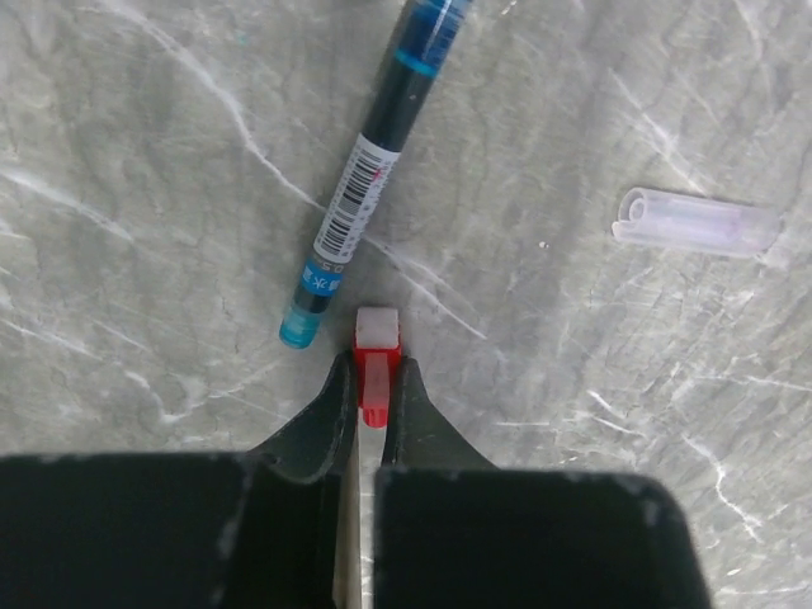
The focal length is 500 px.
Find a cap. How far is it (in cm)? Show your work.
Pixel: (657, 218)
Edge pixels: (692, 250), (701, 198)
Apparent size = √((701 - 692)² + (250 - 198)²) = 53 px
Real size ≈ 1.4 cm
Depth = focal length × real size / apparent size = 500 × 1.4 / 53 = 13.2 cm
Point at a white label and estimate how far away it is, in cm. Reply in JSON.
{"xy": [371, 164], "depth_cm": 10.6}
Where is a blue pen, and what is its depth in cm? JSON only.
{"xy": [435, 19], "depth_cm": 9.1}
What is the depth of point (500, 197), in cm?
12.3
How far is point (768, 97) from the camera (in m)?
0.114
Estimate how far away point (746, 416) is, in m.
0.192
